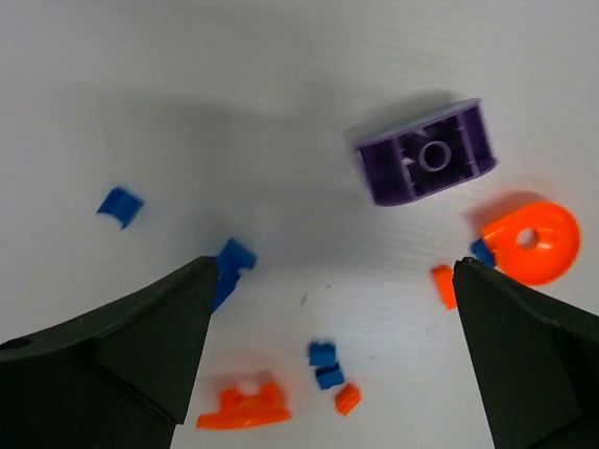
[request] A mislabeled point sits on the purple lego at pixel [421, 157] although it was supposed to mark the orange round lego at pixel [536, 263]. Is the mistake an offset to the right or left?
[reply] left
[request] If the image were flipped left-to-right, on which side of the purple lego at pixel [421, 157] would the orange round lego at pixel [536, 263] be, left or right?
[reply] left
